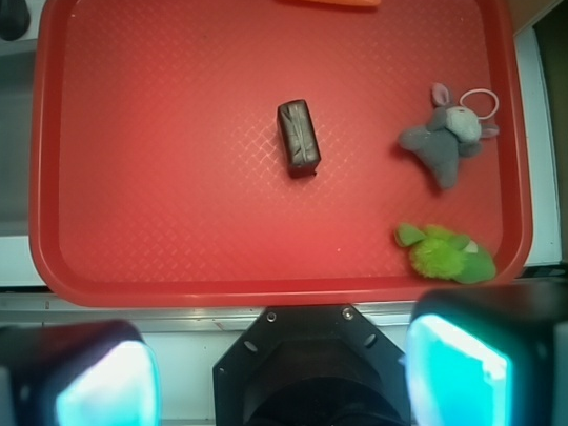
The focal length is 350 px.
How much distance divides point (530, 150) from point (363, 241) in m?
0.174

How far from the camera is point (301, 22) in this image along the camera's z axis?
29.8 centimetres

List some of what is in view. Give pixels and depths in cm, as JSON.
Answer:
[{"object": "green plush toy", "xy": [446, 255], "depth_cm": 26.2}, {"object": "red textured plastic tray", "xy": [156, 235], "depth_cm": 28.0}, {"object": "small glossy black rectangular box", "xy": [299, 138], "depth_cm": 23.9}, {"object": "grey plush bunny", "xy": [448, 138], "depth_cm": 26.3}]

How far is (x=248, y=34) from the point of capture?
0.971 feet

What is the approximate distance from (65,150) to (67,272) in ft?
0.334

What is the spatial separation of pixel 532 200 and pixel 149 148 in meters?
0.333

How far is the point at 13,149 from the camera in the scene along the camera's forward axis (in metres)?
0.291

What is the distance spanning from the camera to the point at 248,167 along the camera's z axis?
0.939ft

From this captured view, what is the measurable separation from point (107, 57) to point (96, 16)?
0.043 m

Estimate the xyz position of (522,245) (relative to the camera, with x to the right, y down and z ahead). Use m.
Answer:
(0.193, 0.026, 0.271)

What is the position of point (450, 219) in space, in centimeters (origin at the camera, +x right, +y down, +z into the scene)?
(13.9, 0.5, 28.6)

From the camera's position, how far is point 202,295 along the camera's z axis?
0.265 m

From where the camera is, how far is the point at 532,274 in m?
0.289

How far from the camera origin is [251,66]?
29.3 cm

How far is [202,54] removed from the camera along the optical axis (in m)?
0.293
